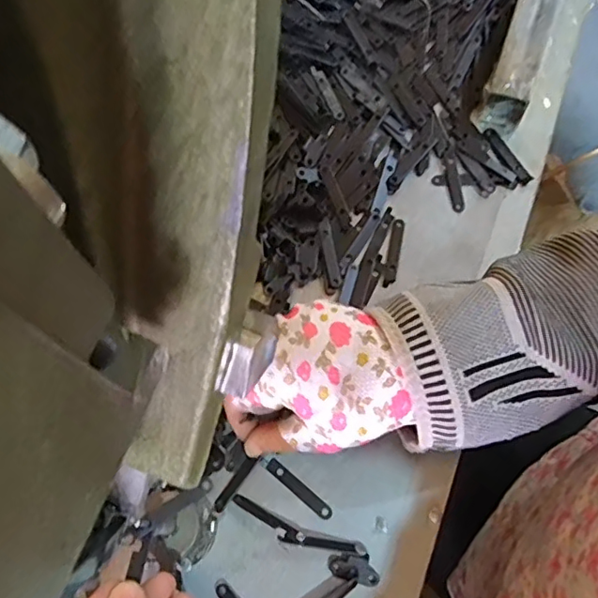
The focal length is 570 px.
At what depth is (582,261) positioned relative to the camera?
1.073 ft

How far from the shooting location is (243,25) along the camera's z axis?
11.2 cm

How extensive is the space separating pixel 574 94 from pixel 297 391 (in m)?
0.673

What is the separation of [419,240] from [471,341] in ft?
0.434

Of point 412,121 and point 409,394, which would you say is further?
point 412,121

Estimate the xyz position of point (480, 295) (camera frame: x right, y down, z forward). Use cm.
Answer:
(9.7, -0.1, 30.7)

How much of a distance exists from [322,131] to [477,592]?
366 mm

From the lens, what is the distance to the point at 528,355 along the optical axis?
0.975ft

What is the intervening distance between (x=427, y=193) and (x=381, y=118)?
7.2 cm

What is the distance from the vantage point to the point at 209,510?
34.3 cm

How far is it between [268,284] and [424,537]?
19.3cm

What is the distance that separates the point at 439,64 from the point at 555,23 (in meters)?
0.095

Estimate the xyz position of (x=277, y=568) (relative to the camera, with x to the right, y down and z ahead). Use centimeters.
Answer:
(-1.3, 16.2, 32.9)

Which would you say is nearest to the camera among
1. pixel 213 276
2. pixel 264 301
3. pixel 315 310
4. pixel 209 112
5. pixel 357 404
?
pixel 209 112

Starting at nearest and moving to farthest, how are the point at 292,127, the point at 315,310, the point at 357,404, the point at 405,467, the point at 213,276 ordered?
the point at 213,276 < the point at 357,404 < the point at 315,310 < the point at 405,467 < the point at 292,127

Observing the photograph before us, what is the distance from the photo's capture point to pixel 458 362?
0.289m

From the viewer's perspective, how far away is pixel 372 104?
1.498 ft

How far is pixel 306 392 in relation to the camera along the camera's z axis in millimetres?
288

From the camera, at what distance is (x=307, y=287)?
398 mm

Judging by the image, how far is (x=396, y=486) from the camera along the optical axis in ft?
1.140

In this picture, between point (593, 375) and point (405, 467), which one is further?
point (405, 467)

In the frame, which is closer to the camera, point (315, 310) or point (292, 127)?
point (315, 310)

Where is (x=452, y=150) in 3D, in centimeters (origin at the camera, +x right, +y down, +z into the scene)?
(11.4, -11.0, 43.9)
